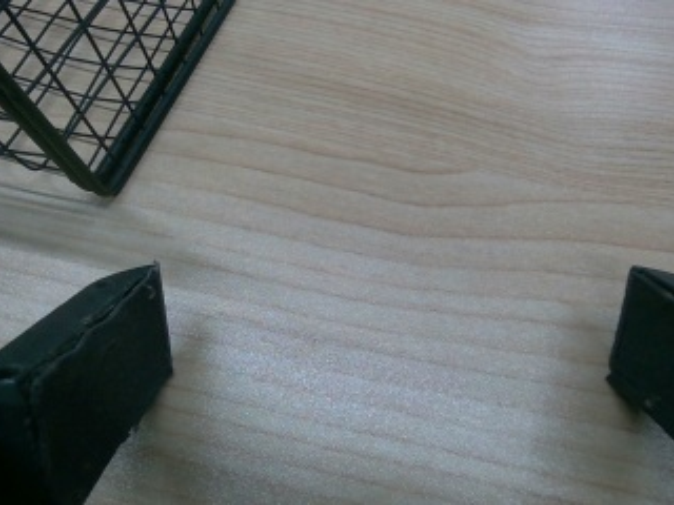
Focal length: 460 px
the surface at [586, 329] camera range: 9.9 cm
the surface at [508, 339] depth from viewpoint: 9.8 cm
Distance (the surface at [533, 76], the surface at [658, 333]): 9.1 cm
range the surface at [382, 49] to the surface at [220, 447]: 11.8 cm
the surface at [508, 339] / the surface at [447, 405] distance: 2.0 cm
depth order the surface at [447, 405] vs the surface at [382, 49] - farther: the surface at [382, 49]
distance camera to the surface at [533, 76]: 13.4 cm
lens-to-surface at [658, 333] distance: 7.2 cm
